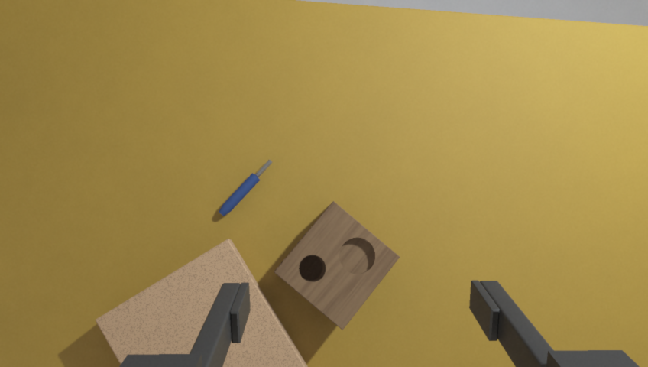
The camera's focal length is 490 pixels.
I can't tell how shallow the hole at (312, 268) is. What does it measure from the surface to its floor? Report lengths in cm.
2.7
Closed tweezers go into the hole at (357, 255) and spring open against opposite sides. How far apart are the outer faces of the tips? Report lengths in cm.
2.8
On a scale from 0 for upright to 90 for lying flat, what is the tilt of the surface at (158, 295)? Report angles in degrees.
90
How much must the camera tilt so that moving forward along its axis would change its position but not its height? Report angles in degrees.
80
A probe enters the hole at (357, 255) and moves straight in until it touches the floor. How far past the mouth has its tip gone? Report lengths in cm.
0.6
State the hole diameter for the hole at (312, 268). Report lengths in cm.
2.0
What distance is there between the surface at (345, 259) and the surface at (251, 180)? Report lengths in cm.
10.0
